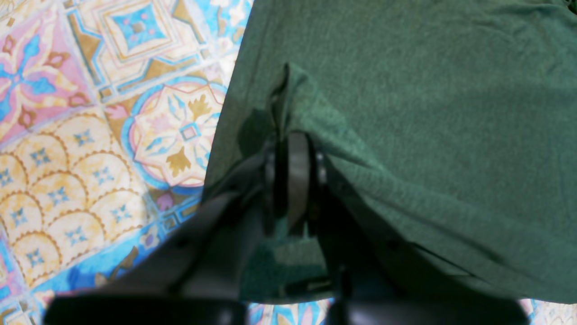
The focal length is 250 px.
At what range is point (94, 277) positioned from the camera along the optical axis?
15.7 cm

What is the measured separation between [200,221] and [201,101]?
0.458 feet

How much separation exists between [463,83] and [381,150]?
0.376 feet

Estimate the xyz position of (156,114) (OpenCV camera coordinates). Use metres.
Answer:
(-0.099, -0.036, 0.178)

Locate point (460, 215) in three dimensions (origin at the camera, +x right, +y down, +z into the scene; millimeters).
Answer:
(137, 41, 199)

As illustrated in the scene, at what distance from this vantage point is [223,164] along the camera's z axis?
0.179 m

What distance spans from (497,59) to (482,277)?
0.208 m

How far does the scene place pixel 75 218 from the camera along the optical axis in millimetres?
159

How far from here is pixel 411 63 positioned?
0.737 ft

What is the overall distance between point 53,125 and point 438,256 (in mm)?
299

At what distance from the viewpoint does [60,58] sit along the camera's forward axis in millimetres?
170

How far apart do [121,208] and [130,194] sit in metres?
0.011

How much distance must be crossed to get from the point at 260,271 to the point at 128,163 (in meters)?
0.118

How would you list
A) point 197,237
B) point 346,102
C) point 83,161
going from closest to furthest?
point 197,237
point 83,161
point 346,102

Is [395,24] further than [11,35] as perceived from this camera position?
Yes

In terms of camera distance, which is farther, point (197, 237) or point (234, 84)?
point (234, 84)

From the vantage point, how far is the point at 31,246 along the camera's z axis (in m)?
0.152

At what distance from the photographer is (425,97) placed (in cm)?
22.2

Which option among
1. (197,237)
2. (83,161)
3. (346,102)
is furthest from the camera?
(346,102)

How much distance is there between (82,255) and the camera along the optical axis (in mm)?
157

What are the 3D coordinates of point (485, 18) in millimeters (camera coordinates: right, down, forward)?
(196, -149, 246)

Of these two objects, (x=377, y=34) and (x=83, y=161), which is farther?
(x=377, y=34)

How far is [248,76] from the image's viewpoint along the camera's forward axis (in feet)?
0.624
